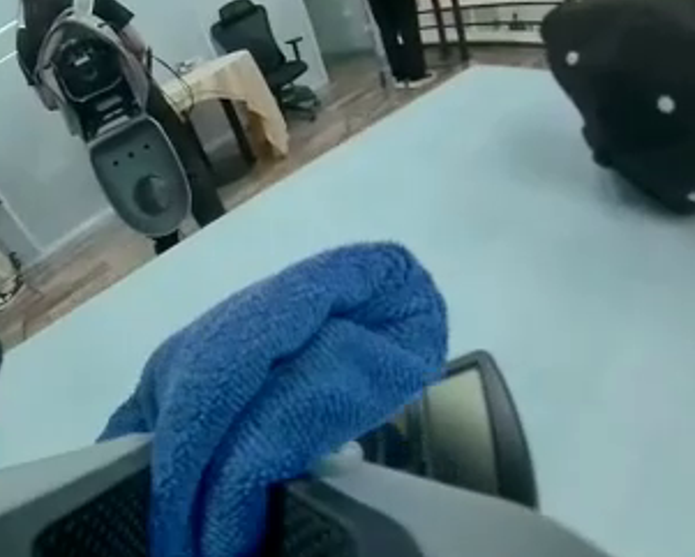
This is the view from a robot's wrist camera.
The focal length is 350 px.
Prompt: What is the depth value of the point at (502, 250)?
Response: That's 0.257 m.

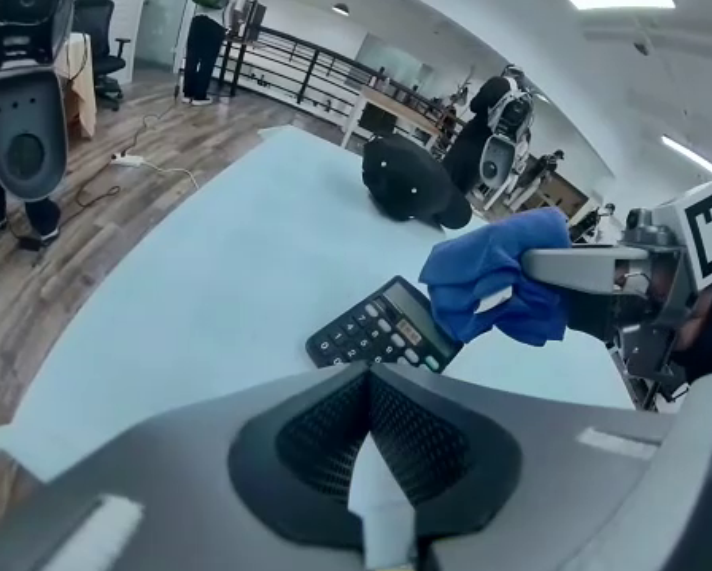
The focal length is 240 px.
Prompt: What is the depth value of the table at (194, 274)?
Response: That's 0.222 m.

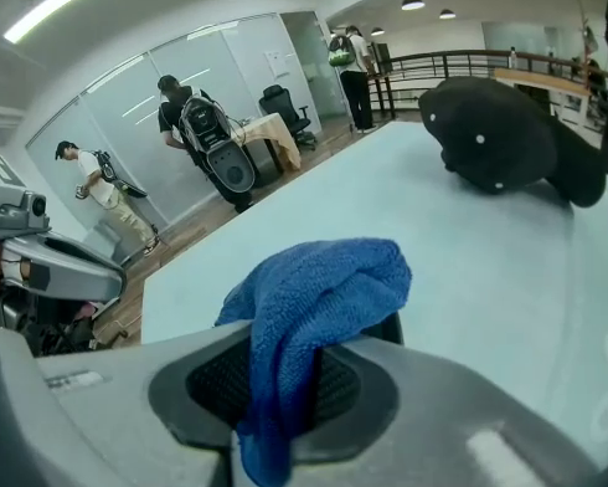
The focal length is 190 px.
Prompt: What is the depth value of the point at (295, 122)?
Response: That's 2.562 m.

